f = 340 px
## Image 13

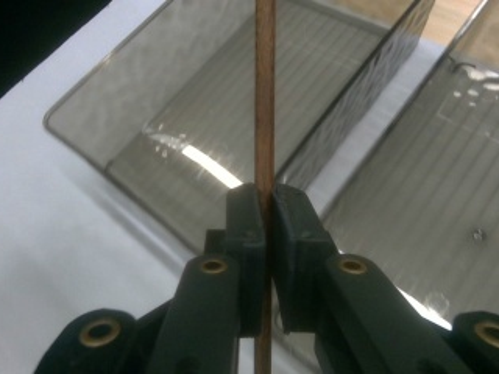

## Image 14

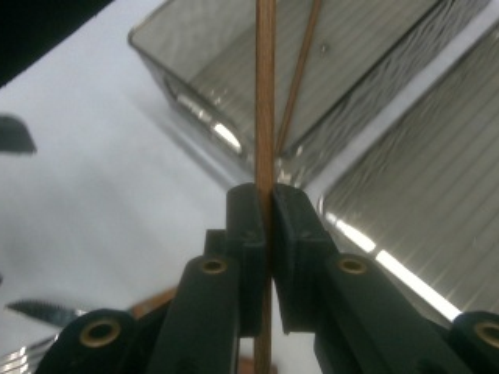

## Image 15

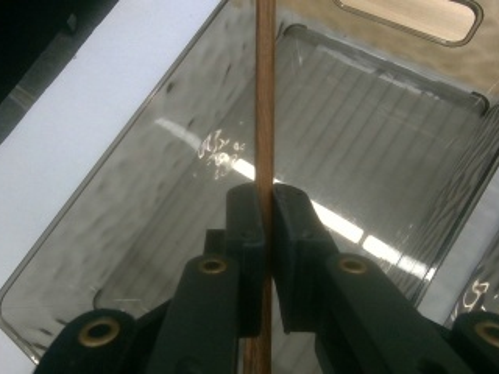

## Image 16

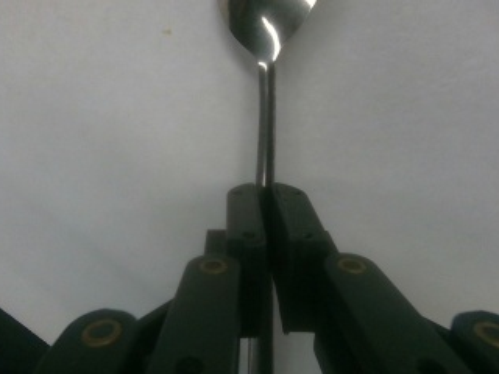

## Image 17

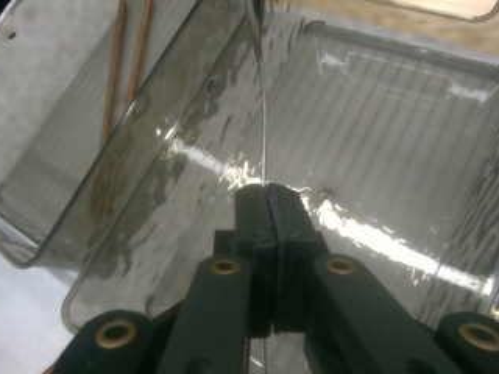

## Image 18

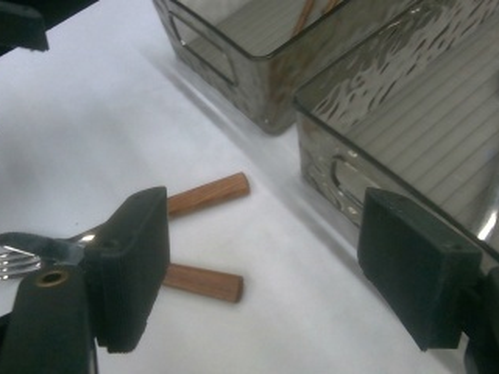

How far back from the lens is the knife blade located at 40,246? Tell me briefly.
Estimated at 9.6 inches.
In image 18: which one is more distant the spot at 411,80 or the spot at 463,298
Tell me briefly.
Farther: the spot at 411,80
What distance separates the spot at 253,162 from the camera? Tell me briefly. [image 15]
The depth is 9.4 inches.
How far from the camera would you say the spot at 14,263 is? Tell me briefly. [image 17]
Maybe 6.8 inches.
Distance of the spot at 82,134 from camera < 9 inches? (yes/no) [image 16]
yes
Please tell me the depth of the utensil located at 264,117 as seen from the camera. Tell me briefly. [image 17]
That's 9.9 inches.
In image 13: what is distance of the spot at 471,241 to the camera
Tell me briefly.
The depth is 8.9 inches.
